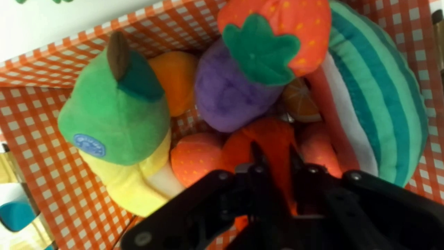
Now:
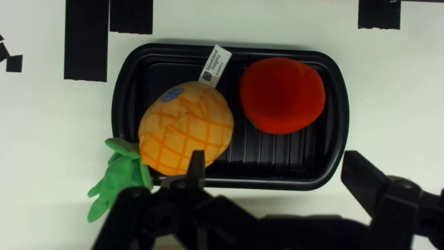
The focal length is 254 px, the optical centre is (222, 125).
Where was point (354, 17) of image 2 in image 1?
out of view
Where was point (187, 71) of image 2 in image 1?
out of view
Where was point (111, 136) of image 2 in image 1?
out of view
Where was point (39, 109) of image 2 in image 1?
out of view
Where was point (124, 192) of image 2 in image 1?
on the gripper
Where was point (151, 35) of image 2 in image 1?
out of view
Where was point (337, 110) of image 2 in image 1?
out of view
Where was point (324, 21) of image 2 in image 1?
out of view
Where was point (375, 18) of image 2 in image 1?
out of view
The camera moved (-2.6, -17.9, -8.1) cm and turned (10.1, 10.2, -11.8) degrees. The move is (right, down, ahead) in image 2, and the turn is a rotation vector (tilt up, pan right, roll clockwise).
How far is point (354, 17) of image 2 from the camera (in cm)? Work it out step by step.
Same point in image 1: out of view, so can't triangulate
Depth ≈ 29.0 cm
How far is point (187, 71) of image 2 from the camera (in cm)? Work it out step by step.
Same point in image 1: out of view, so can't triangulate
Depth ≈ 29.5 cm
